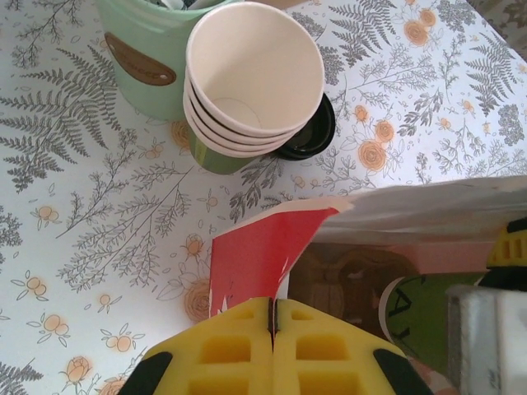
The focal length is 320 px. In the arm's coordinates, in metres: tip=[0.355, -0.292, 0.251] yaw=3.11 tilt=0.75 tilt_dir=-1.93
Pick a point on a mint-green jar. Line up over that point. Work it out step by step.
Mint-green jar: at (144, 49)
Spot straight below the gripper: (202, 290)
Offset right in the image ≈ -0.057 m
Offset up in the image ≈ 0.167 m
Image right, in the arm's axes = (cos(yaw), sin(yaw)) = (cos(3.11), sin(3.11)) = (-1.000, 0.032)
Image up, in the arm's axes = (-sin(yaw), cos(yaw)) = (-0.032, -1.000)
Move = offset right * image right + offset up * image up = -0.057 * (-1.000, 0.032) + 0.167 * (-0.032, -1.000) = (0.052, -0.169) m
New position = tip + move = (0.355, -0.292) + (0.052, -0.169) = (0.407, -0.461) m
Distance to move = sqrt(0.052^2 + (-0.169)^2) = 0.177 m
Lined up before the move (within 0.02 m)? 0.177 >= 0.02, so no
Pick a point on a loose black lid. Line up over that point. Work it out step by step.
Loose black lid: at (319, 132)
Spot straight below the gripper: (202, 290)
Offset right in the image ≈ 0.120 m
Offset up in the image ≈ 0.168 m
Image right, in the arm's axes = (cos(yaw), sin(yaw)) = (cos(3.11), sin(3.11)) = (-1.000, 0.032)
Image up, in the arm's axes = (-sin(yaw), cos(yaw)) = (-0.032, -1.000)
Move = offset right * image right + offset up * image up = 0.120 * (-1.000, 0.032) + 0.168 * (-0.032, -1.000) = (-0.125, -0.164) m
New position = tip + move = (0.355, -0.292) + (-0.125, -0.164) = (0.230, -0.456) m
Distance to move = sqrt((-0.125)^2 + (-0.164)^2) = 0.206 m
Lined up before the move (within 0.02 m)? 0.206 >= 0.02, so no
